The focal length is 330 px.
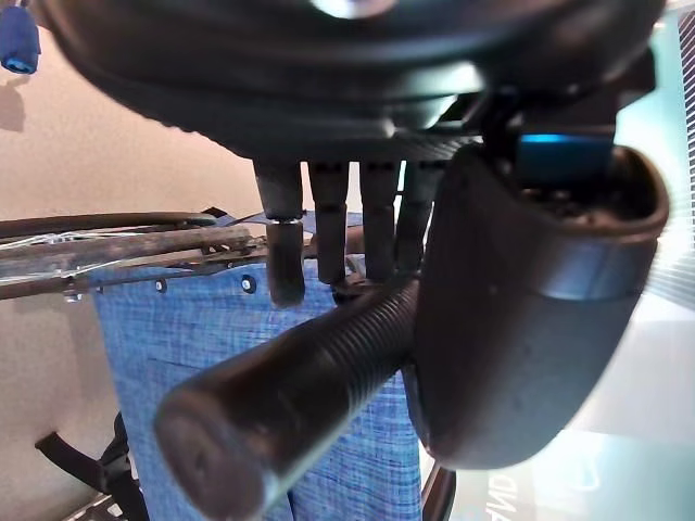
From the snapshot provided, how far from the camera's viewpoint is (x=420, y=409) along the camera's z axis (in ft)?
0.228

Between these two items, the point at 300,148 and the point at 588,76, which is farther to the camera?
the point at 300,148

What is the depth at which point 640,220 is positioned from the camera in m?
0.044

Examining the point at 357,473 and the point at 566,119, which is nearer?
the point at 566,119

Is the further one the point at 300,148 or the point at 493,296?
the point at 300,148

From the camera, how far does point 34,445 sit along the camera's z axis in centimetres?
56.5

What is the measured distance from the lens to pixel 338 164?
0.117 metres

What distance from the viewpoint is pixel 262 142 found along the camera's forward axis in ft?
0.220

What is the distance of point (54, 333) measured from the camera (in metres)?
0.602

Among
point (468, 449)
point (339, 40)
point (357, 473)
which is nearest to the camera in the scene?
point (339, 40)

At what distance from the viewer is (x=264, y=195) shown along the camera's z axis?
128mm

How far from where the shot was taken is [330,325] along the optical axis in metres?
0.070

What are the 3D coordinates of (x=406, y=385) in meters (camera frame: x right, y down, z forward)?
(0.010, 0.027, 0.077)

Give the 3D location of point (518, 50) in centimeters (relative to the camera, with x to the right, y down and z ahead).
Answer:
(1.9, -2.8, 4.1)

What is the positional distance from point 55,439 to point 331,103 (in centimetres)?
84.0

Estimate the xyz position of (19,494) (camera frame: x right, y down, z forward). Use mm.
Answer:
(-587, 377, 537)

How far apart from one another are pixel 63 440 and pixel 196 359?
567mm

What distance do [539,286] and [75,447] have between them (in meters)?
0.878

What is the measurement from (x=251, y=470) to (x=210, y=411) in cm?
1.0

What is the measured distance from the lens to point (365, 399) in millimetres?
67

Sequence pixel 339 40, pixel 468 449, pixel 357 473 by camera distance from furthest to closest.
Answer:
pixel 357 473 → pixel 468 449 → pixel 339 40

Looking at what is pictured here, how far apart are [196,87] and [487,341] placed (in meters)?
0.057
